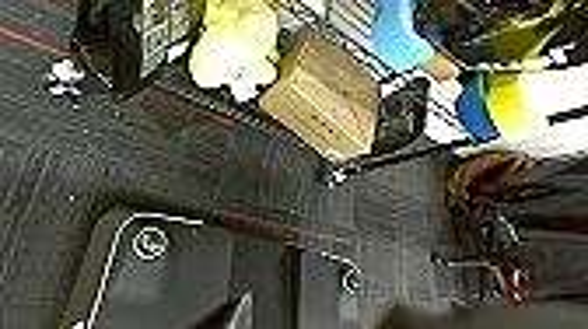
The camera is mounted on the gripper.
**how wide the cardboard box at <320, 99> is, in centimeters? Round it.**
It measures about 32 centimeters.

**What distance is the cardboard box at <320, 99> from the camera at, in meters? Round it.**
It's about 0.80 meters away.

